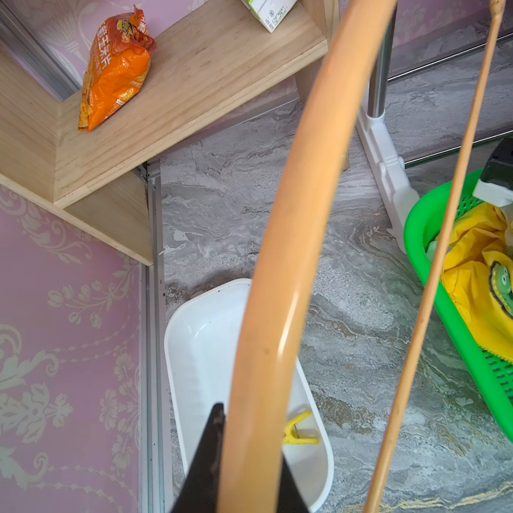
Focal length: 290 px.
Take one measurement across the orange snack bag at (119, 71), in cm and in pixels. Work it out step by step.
Physical span ≈ 7.6 cm
Edge pixels: (89, 62), (144, 80)
Span in the image = √((144 - 89)² + (80 - 62)²) = 58 px
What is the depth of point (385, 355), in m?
0.361
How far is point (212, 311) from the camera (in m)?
0.430
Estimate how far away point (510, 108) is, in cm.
42.3
